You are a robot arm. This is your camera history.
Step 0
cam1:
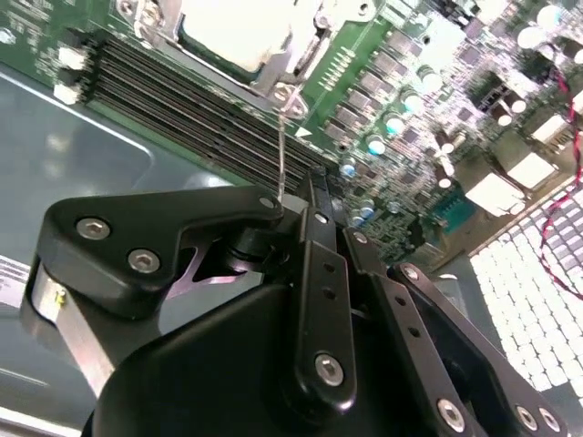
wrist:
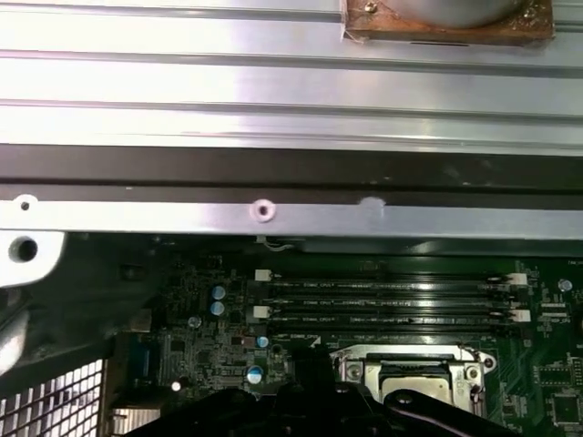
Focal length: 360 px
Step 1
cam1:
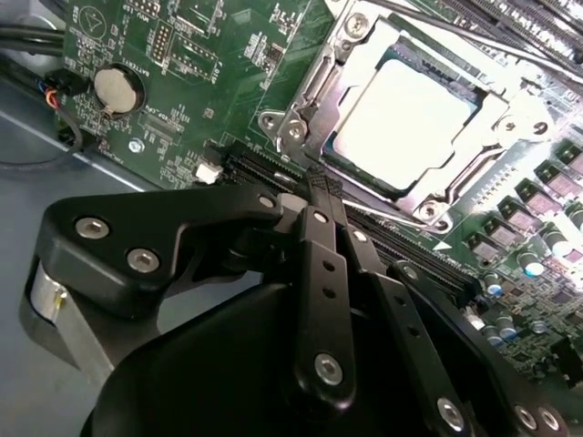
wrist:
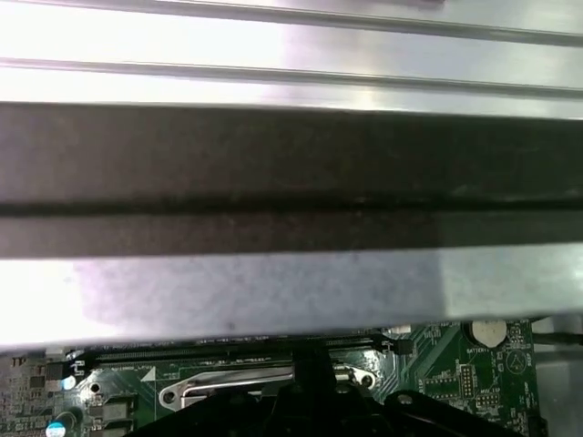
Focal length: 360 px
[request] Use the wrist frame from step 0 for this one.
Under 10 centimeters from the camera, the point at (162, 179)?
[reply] Yes.
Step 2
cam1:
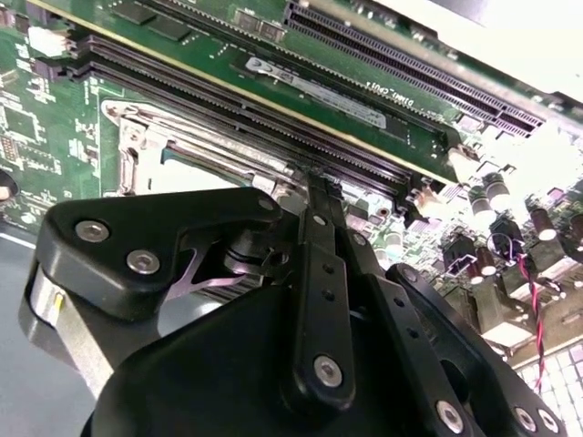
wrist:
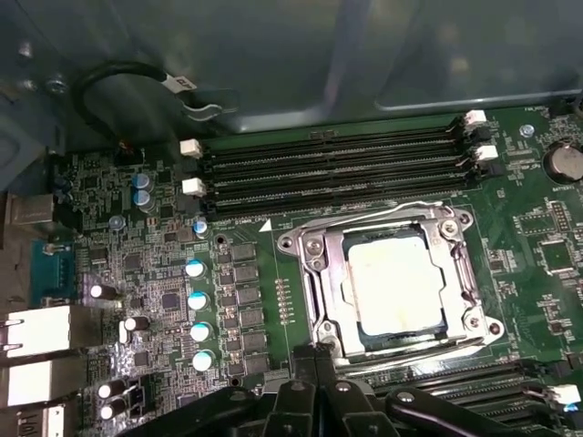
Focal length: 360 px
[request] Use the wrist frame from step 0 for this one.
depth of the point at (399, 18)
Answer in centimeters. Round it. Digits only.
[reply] 27
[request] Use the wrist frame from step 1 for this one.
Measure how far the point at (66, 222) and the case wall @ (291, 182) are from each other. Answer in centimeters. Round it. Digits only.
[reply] 2
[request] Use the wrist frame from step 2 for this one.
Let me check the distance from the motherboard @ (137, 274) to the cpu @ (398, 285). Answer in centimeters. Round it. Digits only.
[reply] 12
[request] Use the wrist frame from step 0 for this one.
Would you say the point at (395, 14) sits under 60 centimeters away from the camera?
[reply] Yes.
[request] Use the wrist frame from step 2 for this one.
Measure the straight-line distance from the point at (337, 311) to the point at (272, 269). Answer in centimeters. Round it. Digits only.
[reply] 4
